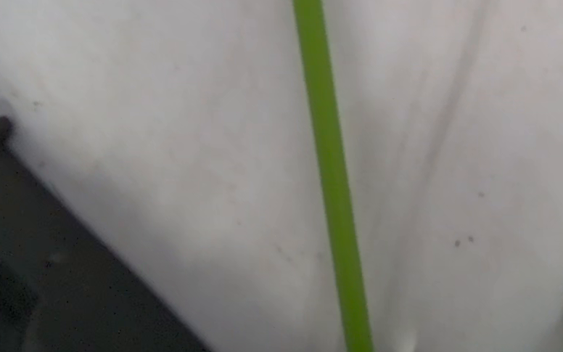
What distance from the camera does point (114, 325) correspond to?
0.340 ft

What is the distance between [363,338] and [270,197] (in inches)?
1.22

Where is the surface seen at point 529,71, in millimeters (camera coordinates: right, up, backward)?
(42, 16, -74)

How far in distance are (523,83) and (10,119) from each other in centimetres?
10.4

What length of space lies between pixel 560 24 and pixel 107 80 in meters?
0.086

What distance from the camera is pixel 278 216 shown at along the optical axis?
99 mm

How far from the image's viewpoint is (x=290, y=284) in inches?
4.03

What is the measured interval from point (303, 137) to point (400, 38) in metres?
0.025

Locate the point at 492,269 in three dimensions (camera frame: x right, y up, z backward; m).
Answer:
(0.039, -0.016, -0.087)

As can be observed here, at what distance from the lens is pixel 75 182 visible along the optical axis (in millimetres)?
114

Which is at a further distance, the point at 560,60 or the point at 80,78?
the point at 80,78

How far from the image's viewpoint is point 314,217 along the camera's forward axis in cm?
9.7

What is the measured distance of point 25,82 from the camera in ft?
0.367

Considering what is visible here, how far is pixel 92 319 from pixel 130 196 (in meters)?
0.022

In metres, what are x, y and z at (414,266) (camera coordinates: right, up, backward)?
(0.026, -0.016, -0.092)

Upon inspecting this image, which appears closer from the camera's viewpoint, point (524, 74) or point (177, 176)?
point (524, 74)

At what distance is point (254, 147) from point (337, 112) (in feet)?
0.060

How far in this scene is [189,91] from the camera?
0.325ft

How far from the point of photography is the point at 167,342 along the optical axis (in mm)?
107

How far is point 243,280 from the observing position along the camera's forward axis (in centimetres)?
10.6

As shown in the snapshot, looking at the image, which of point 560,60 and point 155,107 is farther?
point 155,107
